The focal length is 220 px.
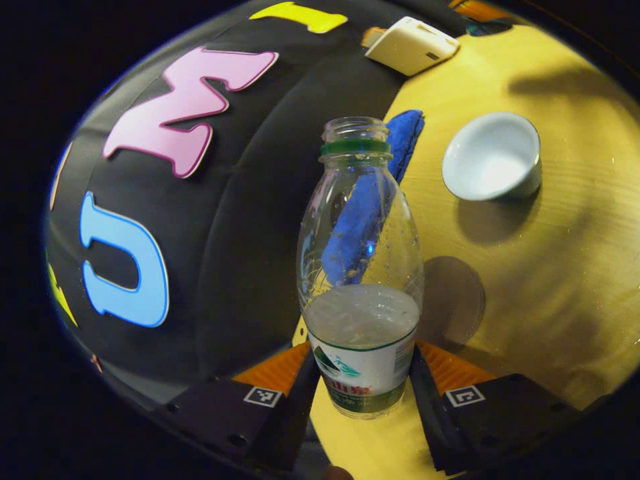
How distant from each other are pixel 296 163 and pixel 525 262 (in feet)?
1.294

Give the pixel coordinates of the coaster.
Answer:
(452, 300)

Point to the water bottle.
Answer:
[359, 267]

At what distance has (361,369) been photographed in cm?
8.4

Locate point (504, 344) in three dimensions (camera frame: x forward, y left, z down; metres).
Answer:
(0.079, -0.107, 0.074)

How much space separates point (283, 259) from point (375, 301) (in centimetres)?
38.4

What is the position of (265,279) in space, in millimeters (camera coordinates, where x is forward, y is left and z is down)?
(449, 119, 93)

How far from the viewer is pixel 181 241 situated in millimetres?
354

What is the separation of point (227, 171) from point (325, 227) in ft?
1.136

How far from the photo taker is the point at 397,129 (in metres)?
0.273

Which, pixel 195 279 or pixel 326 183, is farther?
pixel 195 279

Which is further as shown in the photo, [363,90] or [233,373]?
[233,373]

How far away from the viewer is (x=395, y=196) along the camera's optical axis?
83mm

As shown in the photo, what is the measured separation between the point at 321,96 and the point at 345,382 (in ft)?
1.621

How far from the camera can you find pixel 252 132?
1.117 ft

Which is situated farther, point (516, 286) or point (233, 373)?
point (233, 373)

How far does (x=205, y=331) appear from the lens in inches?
16.84

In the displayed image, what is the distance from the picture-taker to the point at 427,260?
0.175 metres

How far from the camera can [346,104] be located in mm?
374
